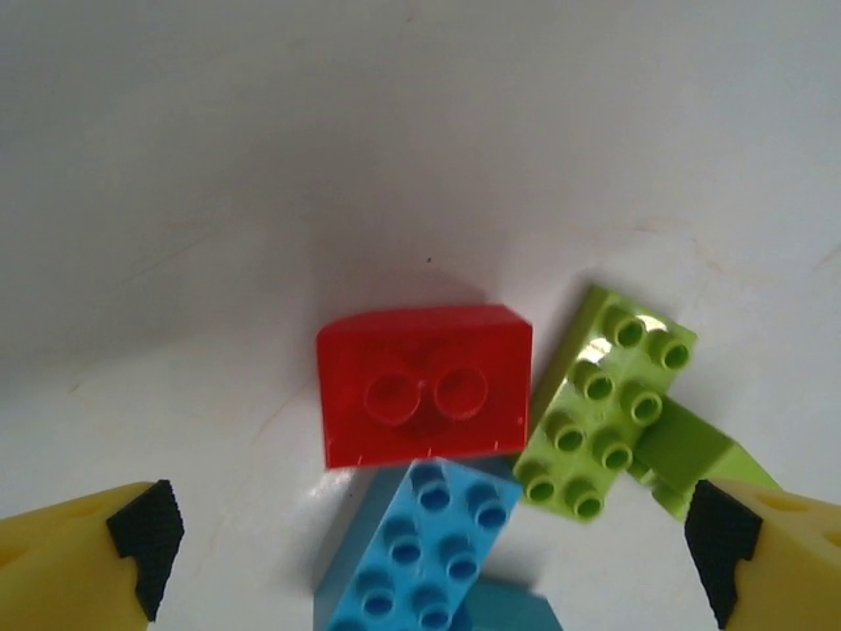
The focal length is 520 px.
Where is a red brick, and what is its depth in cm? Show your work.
Pixel: (423, 384)
Endpoints: (320, 392), (530, 376)
Apparent span = sqrt((530 - 320)^2 + (392 - 376)^2) = 211 px
Physical span: about 4.7 cm
Distance = focal length * physical span / apparent span = 520 * 4.7 / 211 = 11.6 cm
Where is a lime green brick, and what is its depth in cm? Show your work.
Pixel: (686, 456)
Endpoints: (673, 516), (726, 435)
Apparent span = sqrt((726 - 673)^2 + (516 - 435)^2) = 97 px
Physical span: about 2.5 cm
Distance = focal length * physical span / apparent span = 520 * 2.5 / 97 = 13.4 cm
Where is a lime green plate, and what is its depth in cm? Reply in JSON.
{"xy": [605, 401], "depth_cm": 13.9}
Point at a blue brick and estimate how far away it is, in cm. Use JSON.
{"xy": [440, 526], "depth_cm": 12.9}
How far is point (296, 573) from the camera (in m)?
0.147
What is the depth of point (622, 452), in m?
0.143
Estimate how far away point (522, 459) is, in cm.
13.9
